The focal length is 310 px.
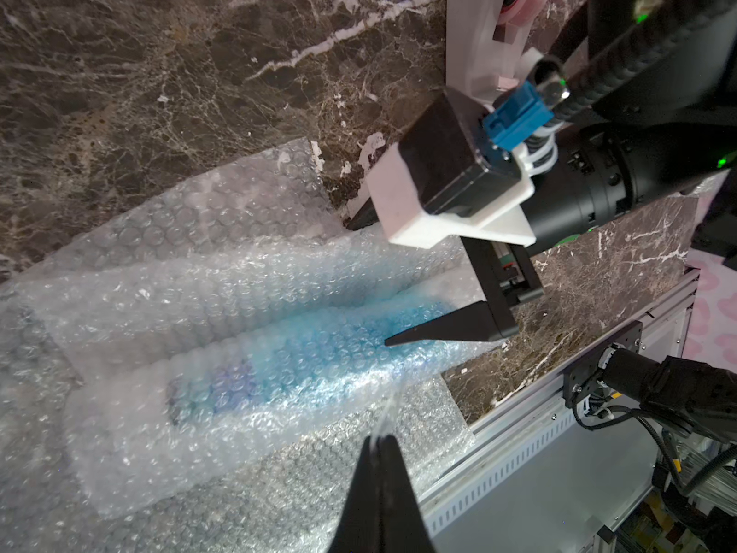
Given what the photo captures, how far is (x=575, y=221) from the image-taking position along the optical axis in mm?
164

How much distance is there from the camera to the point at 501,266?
0.537 feet

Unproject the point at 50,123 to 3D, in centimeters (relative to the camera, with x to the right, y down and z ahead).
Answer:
(-16.2, -7.3, 16.4)

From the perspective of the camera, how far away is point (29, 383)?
7.28 inches

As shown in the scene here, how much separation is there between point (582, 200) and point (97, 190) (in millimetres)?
263

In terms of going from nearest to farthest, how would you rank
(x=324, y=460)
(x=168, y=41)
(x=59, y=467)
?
(x=168, y=41) → (x=59, y=467) → (x=324, y=460)

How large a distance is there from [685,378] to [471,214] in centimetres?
46.6

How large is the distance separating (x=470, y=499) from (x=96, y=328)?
45.4 centimetres

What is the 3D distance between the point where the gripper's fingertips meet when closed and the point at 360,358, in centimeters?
12.1

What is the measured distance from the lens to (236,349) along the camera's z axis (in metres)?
0.211

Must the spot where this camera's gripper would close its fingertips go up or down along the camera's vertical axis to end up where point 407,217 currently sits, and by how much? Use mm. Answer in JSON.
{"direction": "up", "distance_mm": 69}

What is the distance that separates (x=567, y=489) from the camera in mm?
548

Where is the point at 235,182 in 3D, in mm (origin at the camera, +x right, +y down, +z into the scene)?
(-86, -57, 205)

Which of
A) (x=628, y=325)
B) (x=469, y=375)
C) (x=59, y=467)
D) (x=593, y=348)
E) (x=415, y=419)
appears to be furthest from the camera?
(x=628, y=325)

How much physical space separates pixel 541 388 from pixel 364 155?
399mm

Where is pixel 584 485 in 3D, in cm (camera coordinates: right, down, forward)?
(41.7, 37.7, 58.0)

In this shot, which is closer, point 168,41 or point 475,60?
point 168,41

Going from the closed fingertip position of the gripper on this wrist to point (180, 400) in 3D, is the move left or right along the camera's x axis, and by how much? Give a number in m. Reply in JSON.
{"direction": "left", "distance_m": 0.112}

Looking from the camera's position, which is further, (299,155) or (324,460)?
(324,460)

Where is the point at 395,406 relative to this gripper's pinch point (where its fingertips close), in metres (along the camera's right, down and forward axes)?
(0.025, 0.073, 0.219)

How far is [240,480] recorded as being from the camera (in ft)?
0.849

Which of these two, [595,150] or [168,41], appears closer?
[595,150]

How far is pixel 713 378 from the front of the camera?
0.347 meters

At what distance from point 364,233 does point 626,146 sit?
6.73 inches

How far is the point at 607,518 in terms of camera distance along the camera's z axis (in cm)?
68.8

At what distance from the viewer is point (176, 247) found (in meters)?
0.200

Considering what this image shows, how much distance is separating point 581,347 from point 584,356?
1.6 cm
